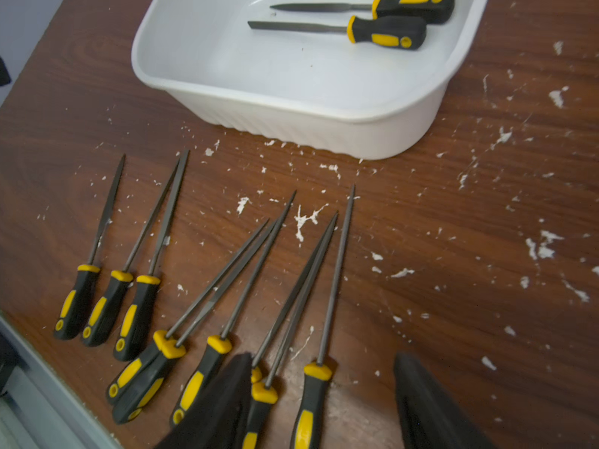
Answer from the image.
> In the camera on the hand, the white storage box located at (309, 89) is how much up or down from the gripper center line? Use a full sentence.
The up/down move of the end effector in its own frame that lines it up with the white storage box is 8.8 centimeters up.
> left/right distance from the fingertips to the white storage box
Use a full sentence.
The horizontal offset in the image from the tool tip to the white storage box is 0.3 centimeters to the left.
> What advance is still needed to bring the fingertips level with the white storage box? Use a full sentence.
Projected onto the approach axis, the distance from the fingertips to the white storage box comes to 18.7 centimeters.
